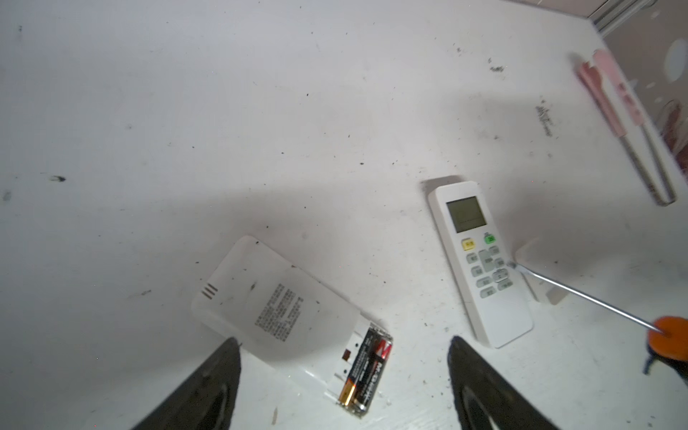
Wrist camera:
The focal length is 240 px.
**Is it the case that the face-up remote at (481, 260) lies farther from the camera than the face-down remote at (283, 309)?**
yes

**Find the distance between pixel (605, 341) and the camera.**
24.1 cm

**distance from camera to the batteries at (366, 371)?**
15.8 cm

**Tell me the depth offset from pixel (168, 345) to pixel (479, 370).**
-6.8 cm

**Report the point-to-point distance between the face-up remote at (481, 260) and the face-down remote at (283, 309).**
16.6 cm

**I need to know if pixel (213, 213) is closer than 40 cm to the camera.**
yes

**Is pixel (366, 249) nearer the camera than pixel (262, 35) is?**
yes

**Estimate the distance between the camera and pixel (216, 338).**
15.0 cm

